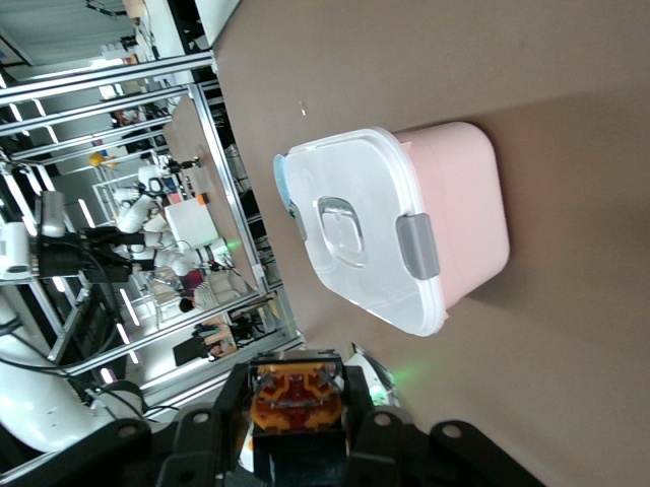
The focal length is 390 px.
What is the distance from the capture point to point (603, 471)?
0.47 metres

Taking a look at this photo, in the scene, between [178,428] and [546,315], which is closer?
[178,428]

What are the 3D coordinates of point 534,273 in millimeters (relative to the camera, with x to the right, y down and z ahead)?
(244, 33, 460)

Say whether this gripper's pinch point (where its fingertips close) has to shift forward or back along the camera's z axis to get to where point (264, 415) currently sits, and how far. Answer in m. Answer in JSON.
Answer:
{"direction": "back", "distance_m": 0.027}

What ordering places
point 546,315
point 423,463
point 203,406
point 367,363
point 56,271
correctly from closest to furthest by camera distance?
point 423,463, point 203,406, point 546,315, point 56,271, point 367,363

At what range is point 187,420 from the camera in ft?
0.38

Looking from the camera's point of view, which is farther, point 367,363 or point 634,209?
point 367,363

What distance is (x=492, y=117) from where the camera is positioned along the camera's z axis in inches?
17.04

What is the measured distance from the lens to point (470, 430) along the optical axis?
111 millimetres

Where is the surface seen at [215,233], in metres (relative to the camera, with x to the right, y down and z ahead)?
(-0.833, -0.085, 2.930)

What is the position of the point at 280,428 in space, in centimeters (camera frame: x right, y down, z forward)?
(-1.6, 6.4, 13.6)

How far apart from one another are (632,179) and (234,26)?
3.432 feet

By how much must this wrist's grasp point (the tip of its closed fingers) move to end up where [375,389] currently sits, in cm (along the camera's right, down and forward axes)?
(13.8, 32.5, 88.3)

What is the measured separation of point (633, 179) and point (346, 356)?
101.2 cm

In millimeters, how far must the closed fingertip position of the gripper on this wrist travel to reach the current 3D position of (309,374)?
24

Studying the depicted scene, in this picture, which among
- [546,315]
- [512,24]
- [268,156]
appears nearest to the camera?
[512,24]

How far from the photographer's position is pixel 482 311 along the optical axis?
56.8 centimetres

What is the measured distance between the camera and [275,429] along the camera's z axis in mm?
136

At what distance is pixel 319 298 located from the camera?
1271 mm

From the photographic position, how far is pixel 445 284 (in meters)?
0.41

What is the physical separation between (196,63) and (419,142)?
48.02 inches

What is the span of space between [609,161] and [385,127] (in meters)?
0.34

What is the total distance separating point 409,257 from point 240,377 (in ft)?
0.91

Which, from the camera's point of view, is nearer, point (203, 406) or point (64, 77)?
point (203, 406)

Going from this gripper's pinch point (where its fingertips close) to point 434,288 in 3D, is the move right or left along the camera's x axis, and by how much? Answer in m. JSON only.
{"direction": "right", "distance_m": 0.118}

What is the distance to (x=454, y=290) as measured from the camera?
426mm

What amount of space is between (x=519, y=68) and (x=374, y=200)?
0.628 ft
